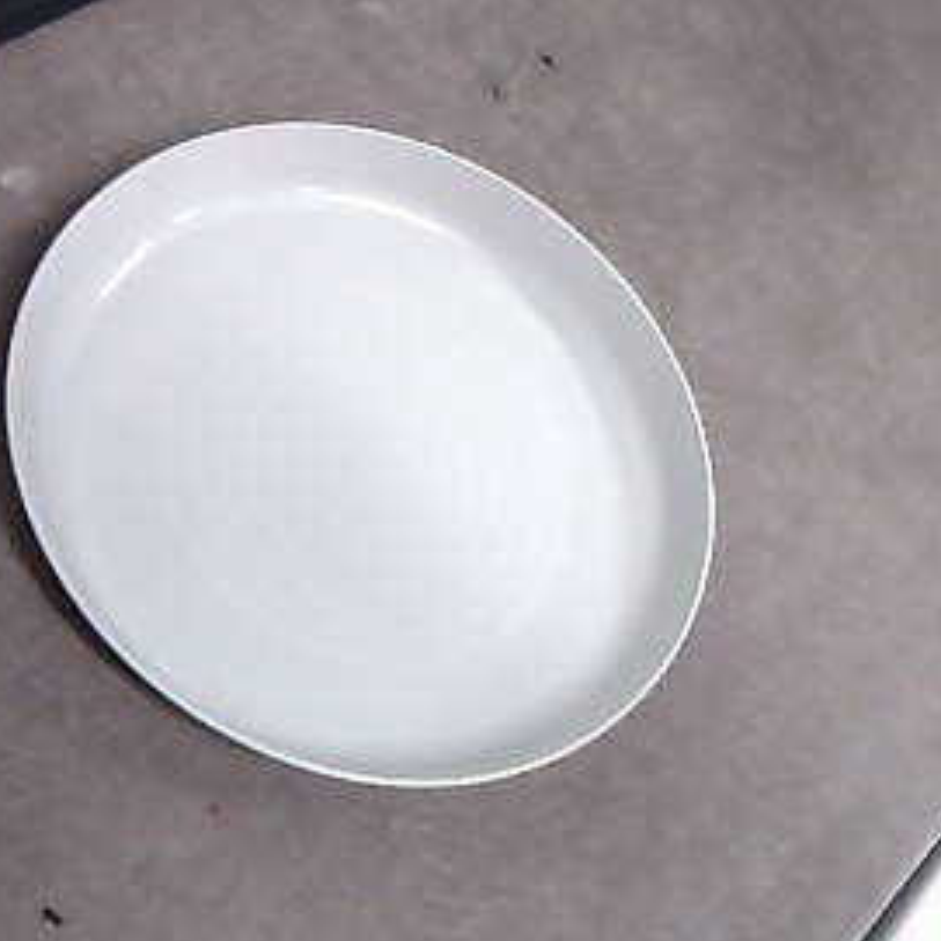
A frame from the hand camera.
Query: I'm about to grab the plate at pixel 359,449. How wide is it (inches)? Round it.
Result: 7 inches
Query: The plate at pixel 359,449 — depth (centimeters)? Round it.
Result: 42 centimeters
